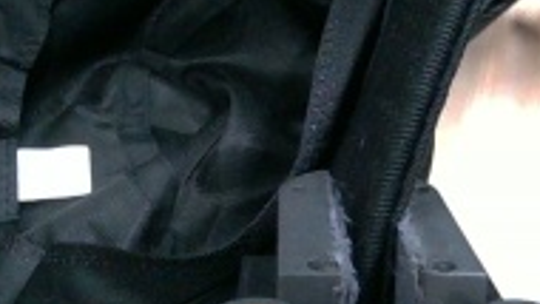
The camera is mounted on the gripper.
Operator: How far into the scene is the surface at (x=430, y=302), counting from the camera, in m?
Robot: Estimated at 0.077 m.
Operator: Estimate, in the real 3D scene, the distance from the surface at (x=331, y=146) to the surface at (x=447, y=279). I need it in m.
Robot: My estimate is 0.073 m.
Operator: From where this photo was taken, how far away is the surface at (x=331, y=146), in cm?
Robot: Estimated at 14.6 cm.
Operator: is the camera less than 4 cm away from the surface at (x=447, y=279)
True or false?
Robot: False
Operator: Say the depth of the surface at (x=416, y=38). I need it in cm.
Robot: That's 9.5 cm.
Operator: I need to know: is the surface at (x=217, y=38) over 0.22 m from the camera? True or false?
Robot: True
